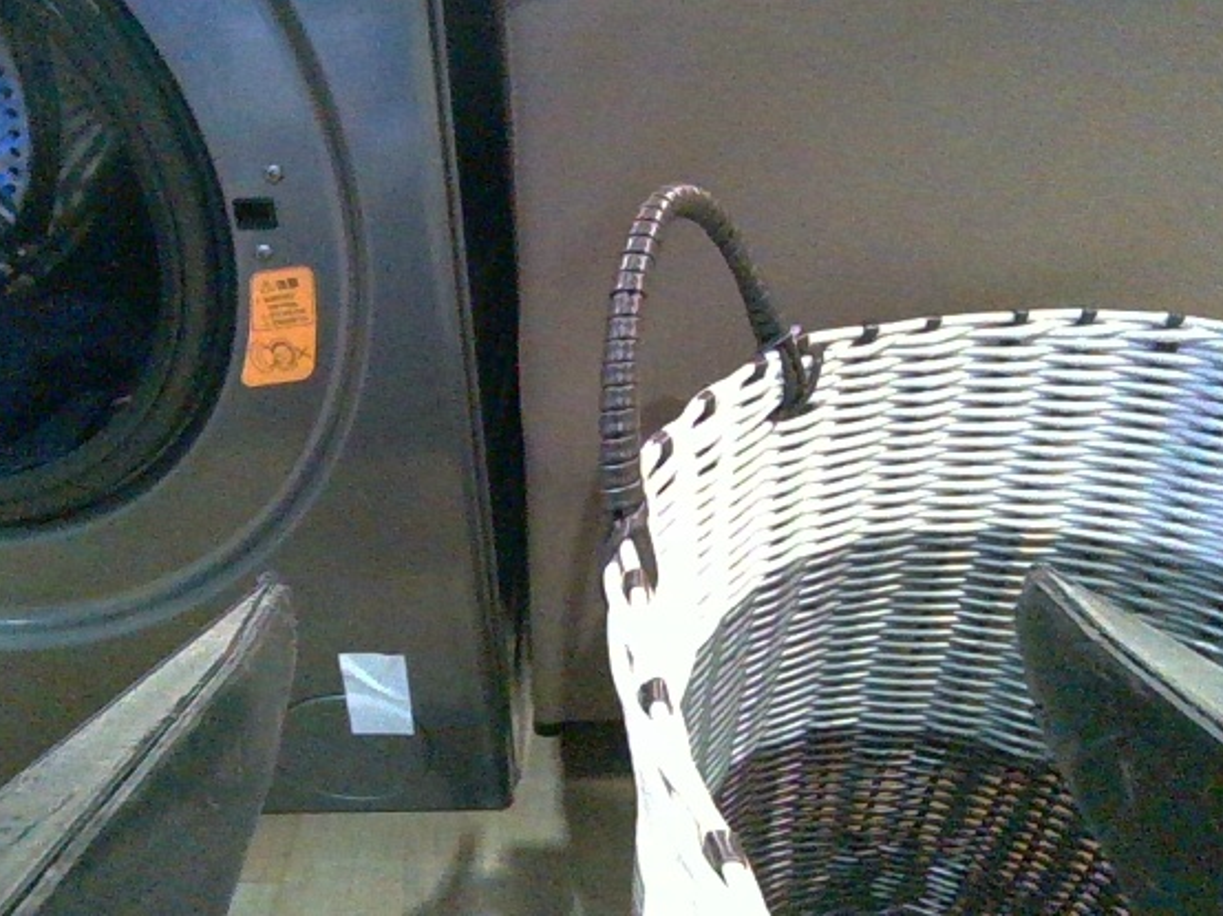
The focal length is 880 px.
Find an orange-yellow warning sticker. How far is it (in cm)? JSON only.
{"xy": [279, 327], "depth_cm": 42.7}
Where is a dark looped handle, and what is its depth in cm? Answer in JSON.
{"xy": [623, 354], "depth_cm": 24.4}
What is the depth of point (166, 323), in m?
0.436
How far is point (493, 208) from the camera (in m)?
0.447
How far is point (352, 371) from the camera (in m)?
0.438
